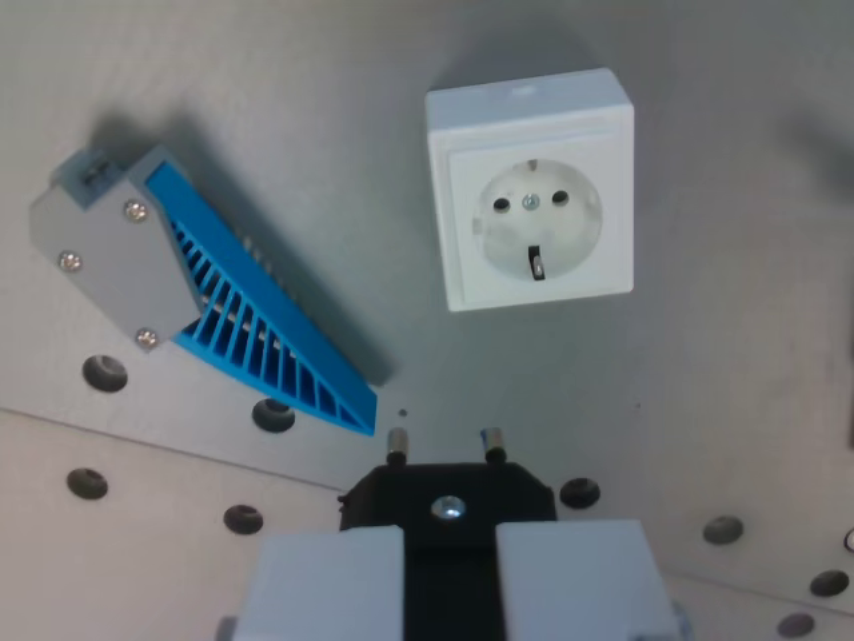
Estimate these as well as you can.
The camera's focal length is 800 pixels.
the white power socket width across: 6.0 centimeters
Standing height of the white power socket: 5.1 centimeters
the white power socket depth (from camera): 25.9 centimeters
